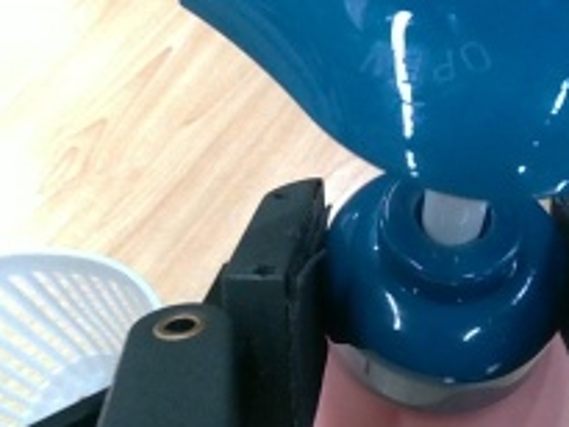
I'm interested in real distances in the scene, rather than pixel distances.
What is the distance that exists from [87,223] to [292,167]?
11.7 centimetres

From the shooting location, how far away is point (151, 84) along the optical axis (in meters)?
0.419

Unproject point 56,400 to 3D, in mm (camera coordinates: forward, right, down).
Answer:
(279, -96, 81)

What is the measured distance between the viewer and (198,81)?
1.357 ft

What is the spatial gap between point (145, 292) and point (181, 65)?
24.9 cm

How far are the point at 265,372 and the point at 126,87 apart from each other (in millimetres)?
370

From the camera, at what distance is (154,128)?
39.5cm

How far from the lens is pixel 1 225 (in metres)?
0.367

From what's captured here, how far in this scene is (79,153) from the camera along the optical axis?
1.283 ft

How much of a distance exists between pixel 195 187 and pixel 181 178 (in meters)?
0.011

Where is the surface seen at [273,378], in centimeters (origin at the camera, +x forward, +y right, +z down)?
(7.9, -0.1, 2.1)

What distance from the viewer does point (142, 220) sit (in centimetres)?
35.4

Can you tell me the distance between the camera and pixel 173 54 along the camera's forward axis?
434 mm

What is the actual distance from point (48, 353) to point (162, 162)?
142mm

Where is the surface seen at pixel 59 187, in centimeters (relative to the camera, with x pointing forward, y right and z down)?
(37.8, -12.6, -1.5)

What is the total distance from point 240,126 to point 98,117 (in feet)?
0.297

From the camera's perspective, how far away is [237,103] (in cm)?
39.7

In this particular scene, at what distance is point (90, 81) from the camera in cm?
42.8
